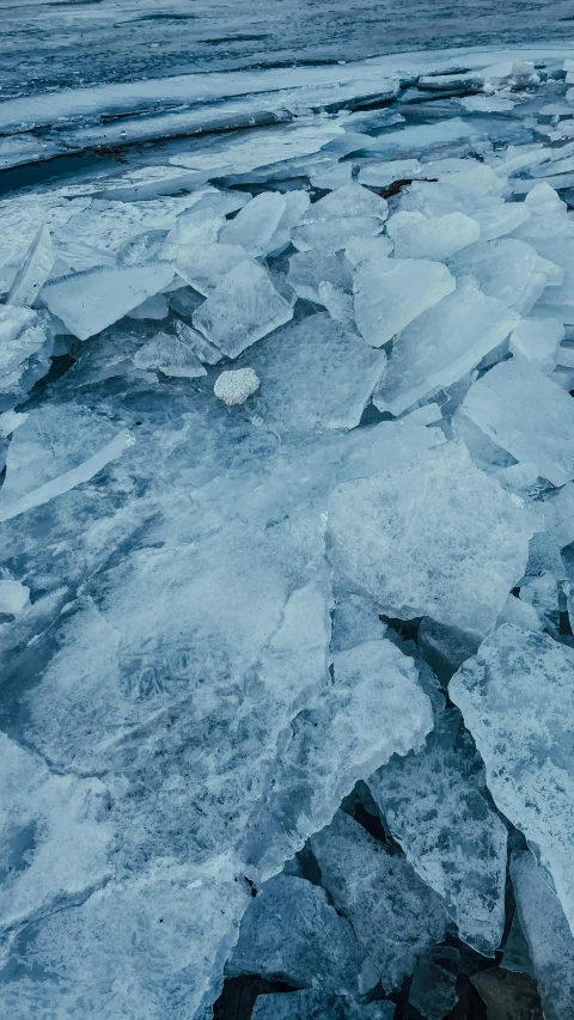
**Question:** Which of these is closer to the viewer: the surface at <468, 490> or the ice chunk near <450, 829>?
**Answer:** The ice chunk near <450, 829>

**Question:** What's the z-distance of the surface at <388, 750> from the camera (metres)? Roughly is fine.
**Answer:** 1.35 m

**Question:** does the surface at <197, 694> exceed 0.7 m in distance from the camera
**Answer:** Yes

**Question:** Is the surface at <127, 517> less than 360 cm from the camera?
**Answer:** Yes

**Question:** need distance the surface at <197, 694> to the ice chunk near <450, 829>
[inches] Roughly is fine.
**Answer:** 21 in

